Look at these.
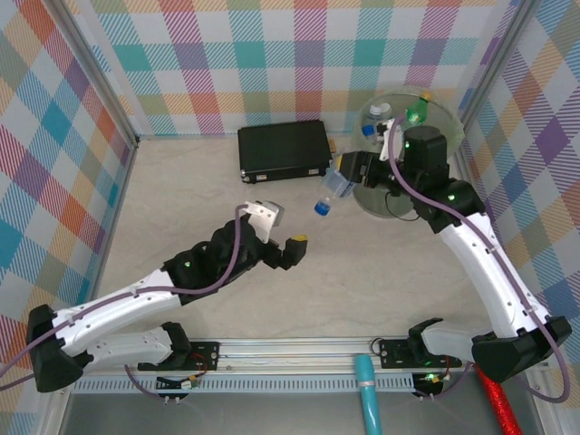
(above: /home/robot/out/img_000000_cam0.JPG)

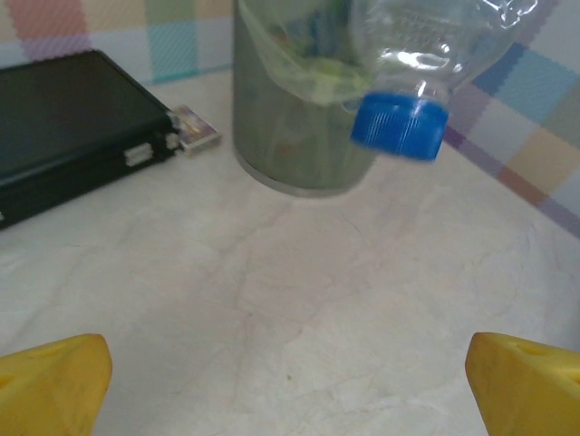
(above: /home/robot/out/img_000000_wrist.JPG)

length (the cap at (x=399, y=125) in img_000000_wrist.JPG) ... 0.032 m.
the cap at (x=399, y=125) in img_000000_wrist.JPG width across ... 0.022 m.
